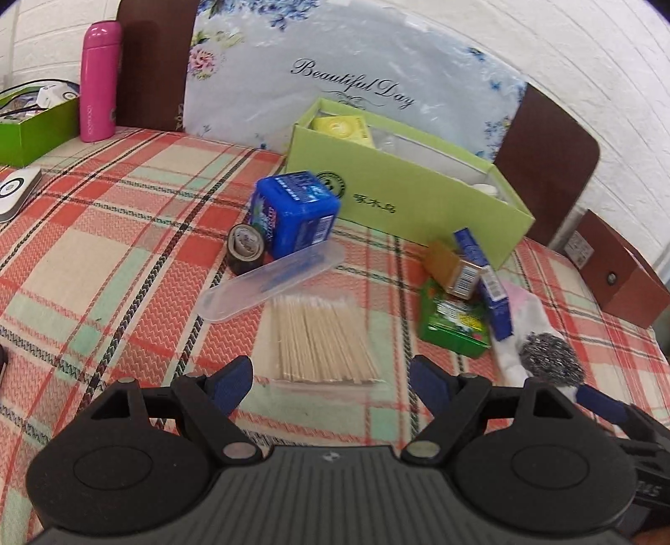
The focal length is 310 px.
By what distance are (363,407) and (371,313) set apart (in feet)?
0.271

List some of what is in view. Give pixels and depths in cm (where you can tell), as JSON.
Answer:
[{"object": "blue cube box", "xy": [295, 212], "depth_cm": 23.1}, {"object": "black tape roll", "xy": [245, 247], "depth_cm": 23.7}, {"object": "yellow packet", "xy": [341, 126], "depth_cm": 34.3}, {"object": "clear plastic case", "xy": [268, 281]}, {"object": "light green box", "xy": [402, 197], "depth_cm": 30.2}, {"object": "toothpicks", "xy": [323, 340], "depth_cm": 21.7}]

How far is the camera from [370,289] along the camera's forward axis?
0.873 feet

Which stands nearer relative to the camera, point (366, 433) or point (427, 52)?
point (366, 433)

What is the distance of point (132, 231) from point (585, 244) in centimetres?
70.1

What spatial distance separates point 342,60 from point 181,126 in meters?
0.265

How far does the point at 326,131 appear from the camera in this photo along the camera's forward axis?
1.107 feet

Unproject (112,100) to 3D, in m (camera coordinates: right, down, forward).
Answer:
(-0.336, -0.281, 0.326)

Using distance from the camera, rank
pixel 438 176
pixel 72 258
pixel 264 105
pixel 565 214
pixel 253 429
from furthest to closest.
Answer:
pixel 565 214, pixel 264 105, pixel 438 176, pixel 72 258, pixel 253 429

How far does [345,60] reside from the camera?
33.6cm

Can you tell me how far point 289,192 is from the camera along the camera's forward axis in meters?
0.240

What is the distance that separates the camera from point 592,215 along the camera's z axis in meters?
0.432

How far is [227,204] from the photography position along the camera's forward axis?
0.961 ft

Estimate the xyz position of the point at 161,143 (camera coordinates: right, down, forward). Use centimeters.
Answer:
(-23.8, -19.7, 35.9)

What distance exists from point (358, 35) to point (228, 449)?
44.3 centimetres

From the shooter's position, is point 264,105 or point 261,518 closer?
point 261,518

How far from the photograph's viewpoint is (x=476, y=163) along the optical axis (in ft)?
1.325

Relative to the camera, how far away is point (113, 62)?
0.282 m
